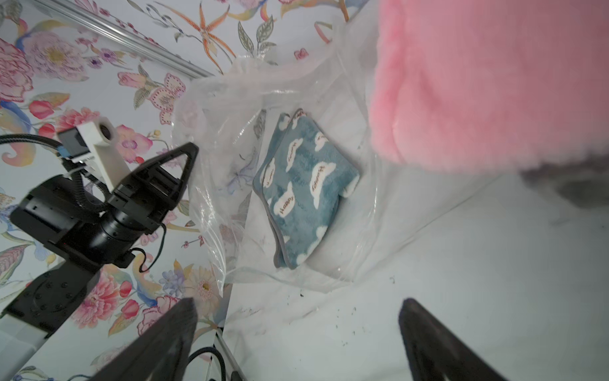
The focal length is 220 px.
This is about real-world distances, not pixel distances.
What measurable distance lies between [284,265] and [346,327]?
0.170m

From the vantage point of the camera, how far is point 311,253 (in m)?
0.370

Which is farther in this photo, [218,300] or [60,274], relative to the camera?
[218,300]

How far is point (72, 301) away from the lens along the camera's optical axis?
268 mm

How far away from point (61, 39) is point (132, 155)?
0.331 metres

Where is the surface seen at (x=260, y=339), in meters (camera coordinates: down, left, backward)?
(0.277, 0.089, -0.449)

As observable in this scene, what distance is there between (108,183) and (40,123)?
529 millimetres

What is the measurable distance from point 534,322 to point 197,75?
0.896 m

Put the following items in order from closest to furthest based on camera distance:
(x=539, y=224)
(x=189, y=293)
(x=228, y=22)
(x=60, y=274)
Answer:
(x=539, y=224) < (x=60, y=274) < (x=228, y=22) < (x=189, y=293)

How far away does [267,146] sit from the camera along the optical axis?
718 millimetres

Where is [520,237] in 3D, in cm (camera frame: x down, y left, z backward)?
(3.2, -15.9, -17.1)

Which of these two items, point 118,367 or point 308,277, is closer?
point 118,367

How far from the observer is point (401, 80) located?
3.42 inches

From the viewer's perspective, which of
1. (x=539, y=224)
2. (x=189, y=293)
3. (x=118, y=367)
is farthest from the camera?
(x=189, y=293)

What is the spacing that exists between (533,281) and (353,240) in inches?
6.73

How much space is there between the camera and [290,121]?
0.561m

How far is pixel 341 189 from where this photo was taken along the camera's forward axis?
12.22 inches

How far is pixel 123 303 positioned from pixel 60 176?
46.4 cm

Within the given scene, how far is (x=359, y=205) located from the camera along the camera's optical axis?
309 mm

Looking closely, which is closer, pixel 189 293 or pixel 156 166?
pixel 156 166

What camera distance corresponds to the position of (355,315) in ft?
0.900

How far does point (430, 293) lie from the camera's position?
0.211m

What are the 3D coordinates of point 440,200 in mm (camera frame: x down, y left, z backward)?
(9, -133, -225)
